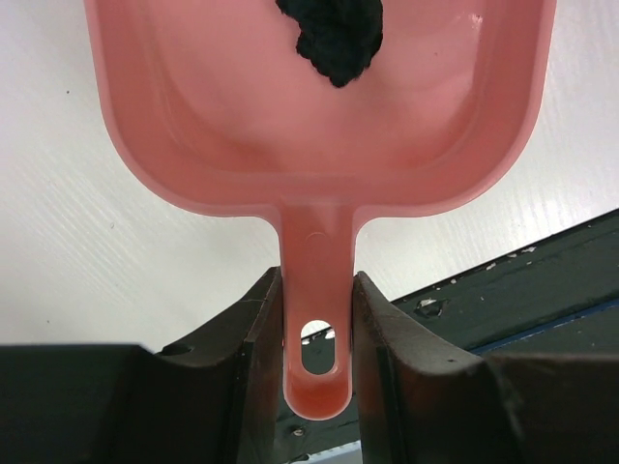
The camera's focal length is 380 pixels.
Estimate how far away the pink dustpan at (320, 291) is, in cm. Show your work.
Physical span ≈ 12.7 cm
Edge pixels: (320, 76), (320, 419)
Span in the image = 419 - 76 = 343 px
Depth = focal length * physical span / span in the image = 380 * 12.7 / 343 = 14.1 cm
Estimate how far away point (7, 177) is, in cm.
19.4
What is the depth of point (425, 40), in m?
0.14
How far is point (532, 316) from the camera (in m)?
0.24
